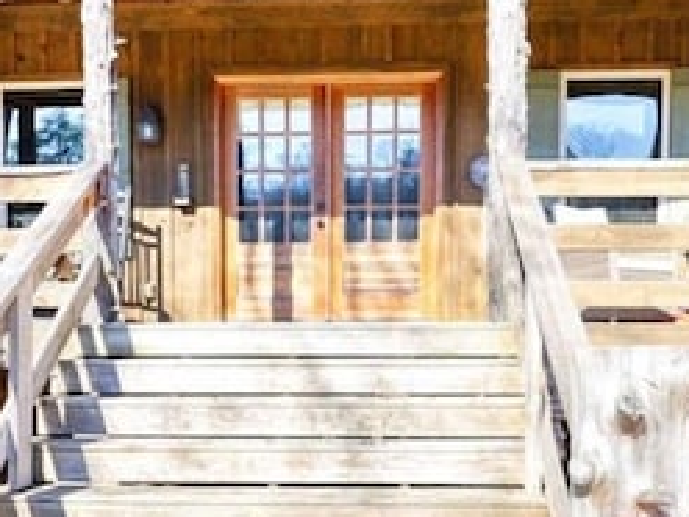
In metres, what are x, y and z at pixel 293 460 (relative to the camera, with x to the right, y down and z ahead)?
(-0.18, 0.70, 3.22)

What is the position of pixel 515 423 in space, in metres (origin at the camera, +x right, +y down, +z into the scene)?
(0.61, 0.59, 3.35)

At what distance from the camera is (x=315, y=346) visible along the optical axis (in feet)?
12.5

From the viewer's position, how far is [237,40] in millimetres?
7029

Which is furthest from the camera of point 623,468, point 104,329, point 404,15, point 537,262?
point 404,15

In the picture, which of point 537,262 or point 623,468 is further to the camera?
point 537,262

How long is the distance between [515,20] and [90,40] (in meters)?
1.97

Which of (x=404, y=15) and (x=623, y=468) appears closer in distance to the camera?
(x=623, y=468)

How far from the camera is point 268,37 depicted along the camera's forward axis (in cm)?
700

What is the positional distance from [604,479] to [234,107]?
556 centimetres

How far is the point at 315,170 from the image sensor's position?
7.05 m

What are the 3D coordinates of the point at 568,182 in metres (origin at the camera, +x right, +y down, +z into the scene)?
(0.98, -0.32, 4.26)

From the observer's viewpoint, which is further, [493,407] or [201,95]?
[201,95]

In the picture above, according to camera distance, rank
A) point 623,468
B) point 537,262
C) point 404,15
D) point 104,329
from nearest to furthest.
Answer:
point 623,468
point 537,262
point 104,329
point 404,15

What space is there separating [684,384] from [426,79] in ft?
17.2

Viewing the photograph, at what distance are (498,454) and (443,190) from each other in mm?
3862

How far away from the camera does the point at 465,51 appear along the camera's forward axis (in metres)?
6.88

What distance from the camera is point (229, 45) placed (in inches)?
277

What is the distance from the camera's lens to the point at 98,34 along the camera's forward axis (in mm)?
4568

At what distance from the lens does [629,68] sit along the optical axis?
6968 millimetres

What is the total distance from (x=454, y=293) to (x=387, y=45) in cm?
181

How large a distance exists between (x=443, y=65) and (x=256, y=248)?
73.1 inches

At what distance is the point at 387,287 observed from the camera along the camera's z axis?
6.99 metres
